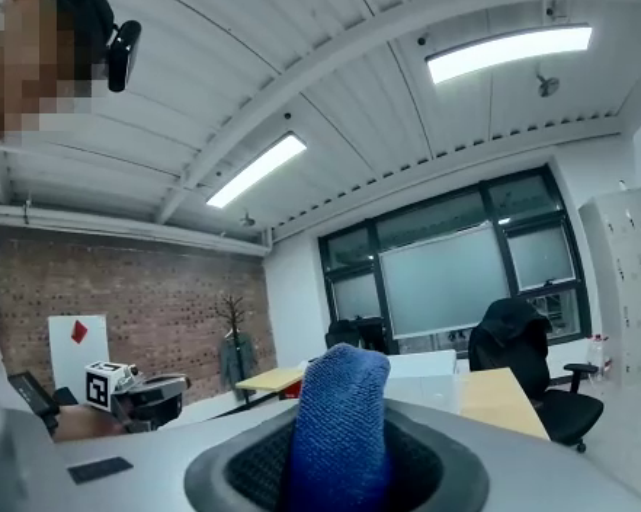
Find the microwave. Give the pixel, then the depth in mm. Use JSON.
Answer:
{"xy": [428, 362], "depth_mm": 665}

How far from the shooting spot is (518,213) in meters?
2.23

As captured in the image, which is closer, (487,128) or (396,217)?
(487,128)

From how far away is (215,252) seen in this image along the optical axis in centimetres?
340.5

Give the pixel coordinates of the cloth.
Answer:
(335, 461)

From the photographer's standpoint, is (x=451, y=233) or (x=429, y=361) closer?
(x=429, y=361)

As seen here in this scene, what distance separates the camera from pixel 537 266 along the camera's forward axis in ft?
6.45

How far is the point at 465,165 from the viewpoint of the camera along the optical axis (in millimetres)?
2306

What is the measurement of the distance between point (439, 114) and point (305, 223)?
2.38 m

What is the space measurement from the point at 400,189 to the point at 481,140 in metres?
1.19

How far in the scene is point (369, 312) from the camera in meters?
3.17

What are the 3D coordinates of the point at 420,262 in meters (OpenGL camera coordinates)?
(1.387, -0.066, -2.872)

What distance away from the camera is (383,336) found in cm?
301.6

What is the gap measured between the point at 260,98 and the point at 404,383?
1.92m

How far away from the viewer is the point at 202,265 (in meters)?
3.16

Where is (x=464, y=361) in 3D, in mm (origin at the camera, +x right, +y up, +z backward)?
(1794, -1275, -2198)

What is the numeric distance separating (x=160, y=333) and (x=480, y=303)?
4.08 m

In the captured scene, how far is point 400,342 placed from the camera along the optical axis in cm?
289.0

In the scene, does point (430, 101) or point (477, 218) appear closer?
point (430, 101)
